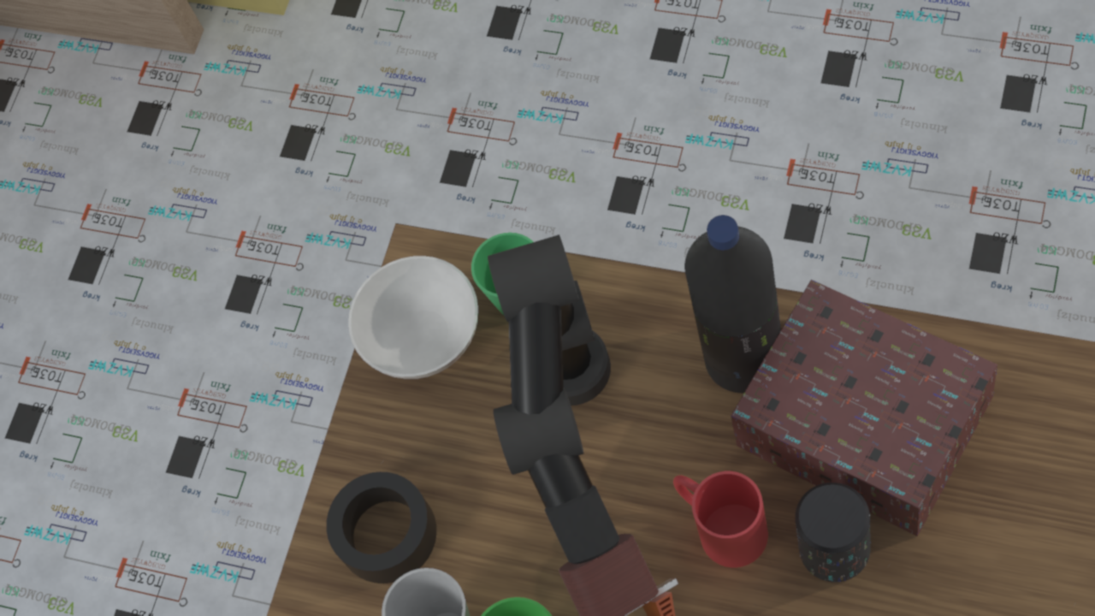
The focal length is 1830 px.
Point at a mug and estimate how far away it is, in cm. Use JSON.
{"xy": [727, 515], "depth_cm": 195.7}
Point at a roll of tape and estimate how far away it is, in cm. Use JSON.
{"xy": [358, 504], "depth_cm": 200.8}
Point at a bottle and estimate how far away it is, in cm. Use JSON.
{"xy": [732, 300], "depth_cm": 180.6}
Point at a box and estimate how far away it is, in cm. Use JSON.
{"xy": [864, 405], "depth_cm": 189.1}
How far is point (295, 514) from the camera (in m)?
2.775
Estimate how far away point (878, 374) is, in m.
1.903
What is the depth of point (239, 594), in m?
2.736
